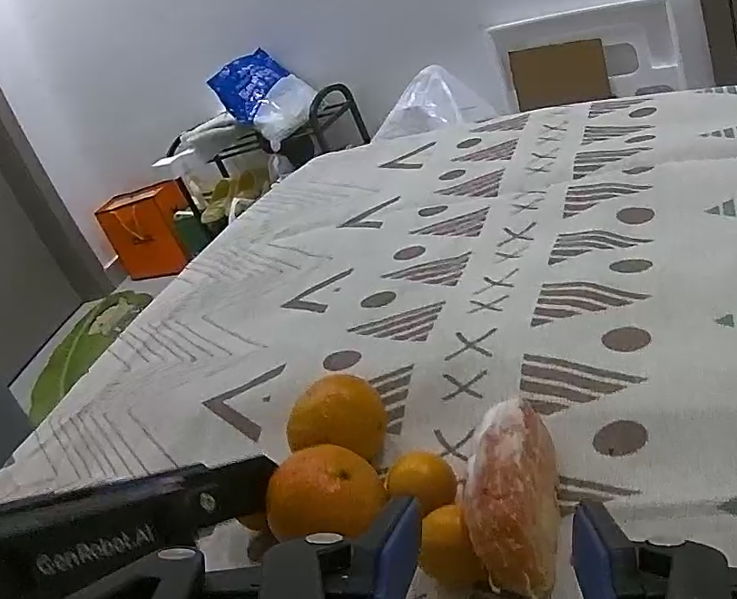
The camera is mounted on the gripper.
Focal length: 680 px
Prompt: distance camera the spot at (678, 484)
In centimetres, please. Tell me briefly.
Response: The distance from the camera to the spot at (678, 484) is 18.7 centimetres.

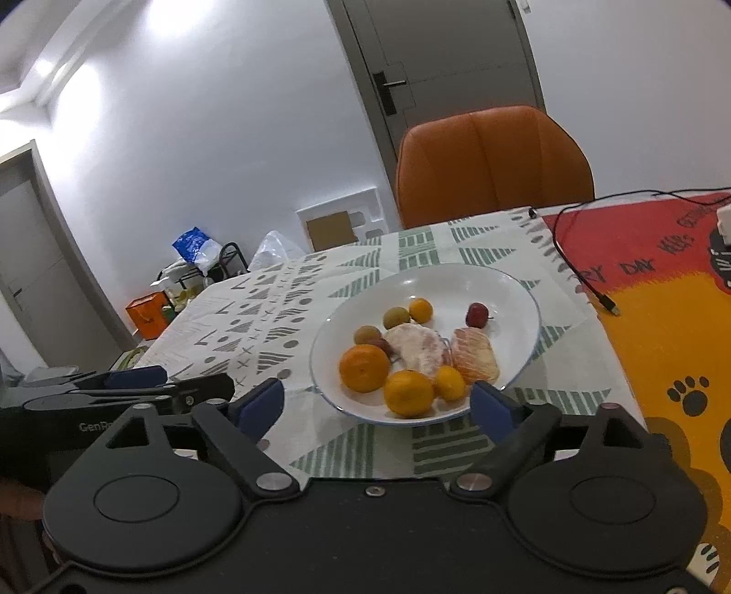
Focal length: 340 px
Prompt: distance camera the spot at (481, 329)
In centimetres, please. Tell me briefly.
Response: The distance from the camera to the spot at (481, 329) is 30.8 centimetres.

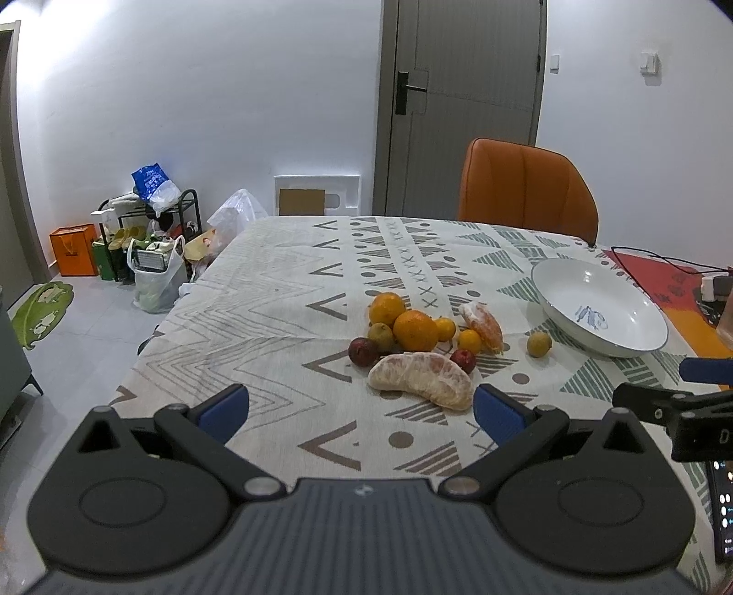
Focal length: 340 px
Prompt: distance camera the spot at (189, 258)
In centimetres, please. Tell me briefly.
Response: The distance from the camera to the spot at (189, 258) is 156.4 centimetres.

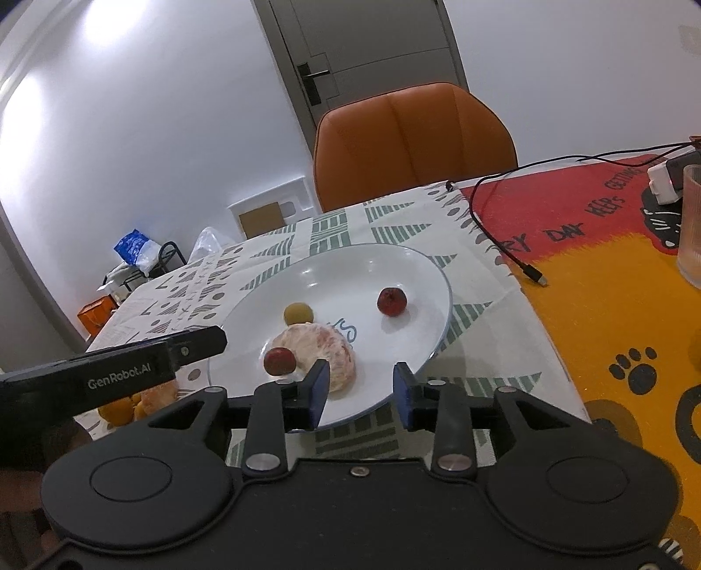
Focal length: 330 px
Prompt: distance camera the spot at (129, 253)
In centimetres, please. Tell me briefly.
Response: The distance from the camera to the spot at (129, 253) is 159.7 centimetres.

